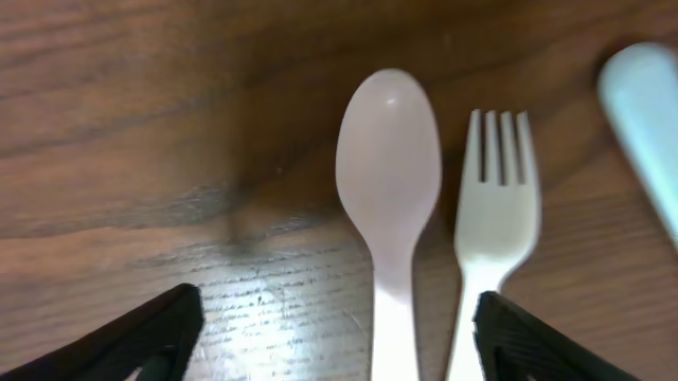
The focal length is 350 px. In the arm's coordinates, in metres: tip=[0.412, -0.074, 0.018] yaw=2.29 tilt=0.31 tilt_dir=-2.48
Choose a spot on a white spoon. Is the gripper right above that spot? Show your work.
White spoon: pixel (390, 159)
Spot straight below the gripper: (334, 276)
Error right in the image ≈ 0.018 m
Error up in the image ≈ 0.043 m
Image right, in the arm's axes = (cos(yaw), sin(yaw)) = (cos(2.29), sin(2.29)) = (-0.659, 0.752)
Image up, in the arm's axes = (-sin(yaw), cos(yaw)) = (-0.752, -0.659)
Move = error right × image right + error up × image up = 0.018 × (-0.659, 0.752) + 0.043 × (-0.752, -0.659) = (-0.044, -0.015) m
Target = tip + move = (0.412, -0.074) + (-0.044, -0.015) = (0.368, -0.089) m
Length of the move = √((-0.044)² + (-0.015)²) = 0.046 m
Lined up (within 0.02 m)? 0.046 ≥ 0.02, so no
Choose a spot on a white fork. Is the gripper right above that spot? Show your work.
White fork: pixel (496, 201)
Spot straight below the gripper: (334, 276)
Error right in the image ≈ 0.053 m
Error up in the image ≈ 0.030 m
Image right, in the arm's axes = (cos(yaw), sin(yaw)) = (cos(2.29), sin(2.29)) = (-0.659, 0.752)
Image up, in the arm's axes = (-sin(yaw), cos(yaw)) = (-0.752, -0.659)
Move = error right × image right + error up × image up = 0.053 × (-0.659, 0.752) + 0.030 × (-0.752, -0.659) = (-0.057, 0.020) m
Target = tip + move = (0.412, -0.074) + (-0.057, 0.020) = (0.355, -0.054) m
Length of the move = √((-0.057)² + 0.020²) = 0.060 m
Lined up (within 0.02 m)? 0.060 ≥ 0.02, so no
